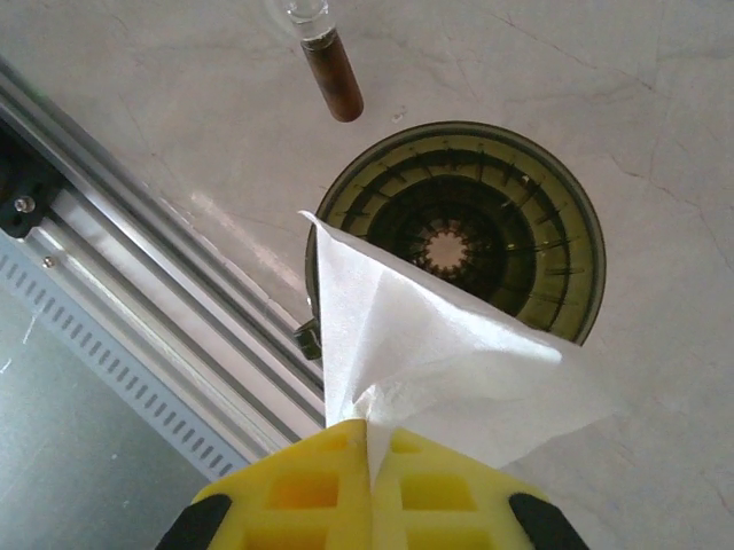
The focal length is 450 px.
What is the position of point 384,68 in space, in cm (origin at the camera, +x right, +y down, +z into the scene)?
(1.6, -14.3, 30.7)

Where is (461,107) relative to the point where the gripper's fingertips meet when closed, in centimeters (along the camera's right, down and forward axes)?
(6.6, -15.0, 21.0)

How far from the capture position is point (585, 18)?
0.281 metres

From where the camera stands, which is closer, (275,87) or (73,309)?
(275,87)

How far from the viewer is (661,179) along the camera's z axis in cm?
29.0

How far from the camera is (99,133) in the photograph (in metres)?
0.351

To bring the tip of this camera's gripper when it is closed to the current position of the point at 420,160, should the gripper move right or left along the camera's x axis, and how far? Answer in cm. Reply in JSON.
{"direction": "right", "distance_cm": 1.9}

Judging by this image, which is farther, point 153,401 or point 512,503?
point 153,401

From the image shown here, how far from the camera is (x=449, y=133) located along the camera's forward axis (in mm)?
152

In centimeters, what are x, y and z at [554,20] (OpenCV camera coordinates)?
(12.3, -16.4, 28.4)

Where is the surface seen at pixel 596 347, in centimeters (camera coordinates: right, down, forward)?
(16.6, 5.0, 31.6)

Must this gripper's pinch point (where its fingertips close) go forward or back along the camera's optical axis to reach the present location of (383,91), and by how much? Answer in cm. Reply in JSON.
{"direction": "forward", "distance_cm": 21.7}

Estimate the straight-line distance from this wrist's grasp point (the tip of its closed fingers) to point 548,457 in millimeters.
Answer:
297

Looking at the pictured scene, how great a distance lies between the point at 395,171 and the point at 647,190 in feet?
0.723

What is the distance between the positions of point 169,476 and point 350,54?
37.9 cm

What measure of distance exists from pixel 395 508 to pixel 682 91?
12.95 inches

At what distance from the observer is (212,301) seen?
0.360 m

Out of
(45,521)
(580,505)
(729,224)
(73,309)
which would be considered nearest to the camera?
(729,224)

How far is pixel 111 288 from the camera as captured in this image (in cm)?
37.3

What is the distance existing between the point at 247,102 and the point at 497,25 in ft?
0.588

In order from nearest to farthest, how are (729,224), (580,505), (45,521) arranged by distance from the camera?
1. (729,224)
2. (580,505)
3. (45,521)

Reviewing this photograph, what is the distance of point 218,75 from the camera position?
0.327 metres

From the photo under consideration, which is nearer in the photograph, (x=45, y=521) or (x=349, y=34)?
(x=349, y=34)

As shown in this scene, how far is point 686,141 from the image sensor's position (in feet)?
0.931

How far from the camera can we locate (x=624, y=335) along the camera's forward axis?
0.311 m

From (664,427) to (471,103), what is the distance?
0.871ft

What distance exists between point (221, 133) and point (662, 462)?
402 mm
